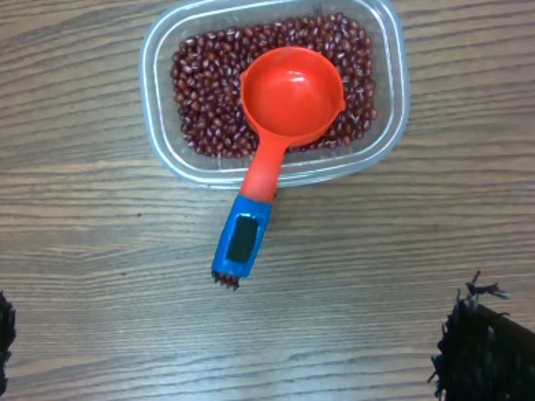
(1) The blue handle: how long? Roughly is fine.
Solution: Around 4 centimeters.
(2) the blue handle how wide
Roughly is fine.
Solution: Around 2 centimeters.
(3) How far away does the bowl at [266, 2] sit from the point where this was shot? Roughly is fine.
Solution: Around 27 centimeters.
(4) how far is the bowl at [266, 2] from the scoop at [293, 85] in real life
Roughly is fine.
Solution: Around 5 centimeters.
